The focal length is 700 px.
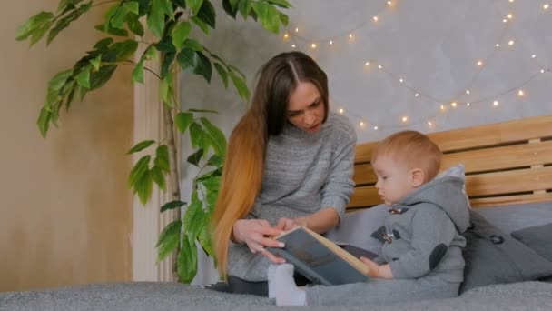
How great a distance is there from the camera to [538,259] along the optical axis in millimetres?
1520

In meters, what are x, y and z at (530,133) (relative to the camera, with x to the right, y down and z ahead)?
(0.74, -0.06, 2.04)

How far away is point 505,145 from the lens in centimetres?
211

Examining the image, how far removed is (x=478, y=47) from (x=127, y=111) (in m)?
1.46

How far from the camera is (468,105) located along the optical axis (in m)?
2.27

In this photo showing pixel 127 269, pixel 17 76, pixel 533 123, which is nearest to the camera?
pixel 533 123

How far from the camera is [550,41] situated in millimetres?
2123

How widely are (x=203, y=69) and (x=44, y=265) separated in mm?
919

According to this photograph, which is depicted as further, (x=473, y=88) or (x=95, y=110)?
(x=95, y=110)

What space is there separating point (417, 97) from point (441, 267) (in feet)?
3.47

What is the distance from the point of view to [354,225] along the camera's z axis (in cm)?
189

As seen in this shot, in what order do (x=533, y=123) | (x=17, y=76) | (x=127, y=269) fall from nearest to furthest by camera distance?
(x=533, y=123) → (x=17, y=76) → (x=127, y=269)

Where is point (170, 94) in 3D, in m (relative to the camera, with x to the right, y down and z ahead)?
(-0.37, -0.21, 2.42)

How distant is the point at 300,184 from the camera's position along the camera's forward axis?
189 centimetres

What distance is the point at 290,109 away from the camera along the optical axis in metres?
1.77

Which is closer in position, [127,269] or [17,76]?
[17,76]

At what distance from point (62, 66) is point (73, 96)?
0.12 meters

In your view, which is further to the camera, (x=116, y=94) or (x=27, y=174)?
(x=116, y=94)

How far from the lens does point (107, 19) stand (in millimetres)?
2367

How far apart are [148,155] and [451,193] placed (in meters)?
1.46

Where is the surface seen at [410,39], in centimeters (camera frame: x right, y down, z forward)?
(46, -40, 241)

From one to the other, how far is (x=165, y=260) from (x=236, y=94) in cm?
73

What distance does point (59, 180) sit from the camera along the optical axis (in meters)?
2.62
